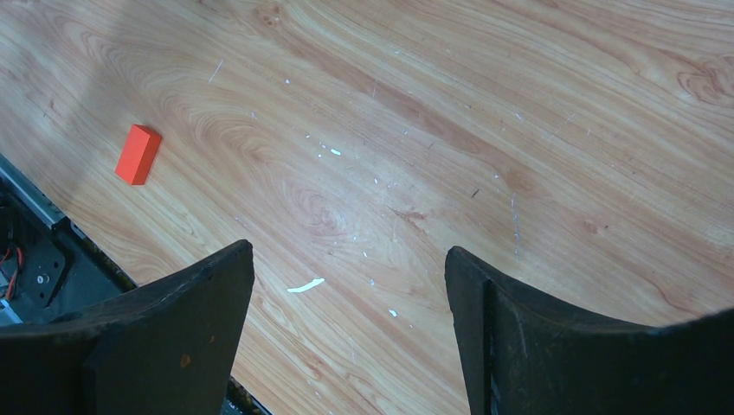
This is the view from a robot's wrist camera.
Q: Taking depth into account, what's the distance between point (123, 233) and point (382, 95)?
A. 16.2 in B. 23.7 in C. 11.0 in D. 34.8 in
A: C.
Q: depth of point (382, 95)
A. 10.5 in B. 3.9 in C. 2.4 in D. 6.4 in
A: A.
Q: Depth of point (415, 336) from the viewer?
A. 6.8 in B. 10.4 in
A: B.
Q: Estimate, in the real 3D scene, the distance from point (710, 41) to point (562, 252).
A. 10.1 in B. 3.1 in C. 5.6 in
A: C.
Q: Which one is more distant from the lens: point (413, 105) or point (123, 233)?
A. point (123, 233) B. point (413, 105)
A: A.
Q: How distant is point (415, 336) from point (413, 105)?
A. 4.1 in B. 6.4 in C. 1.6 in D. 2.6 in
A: B.
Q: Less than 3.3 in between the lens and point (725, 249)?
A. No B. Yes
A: A.
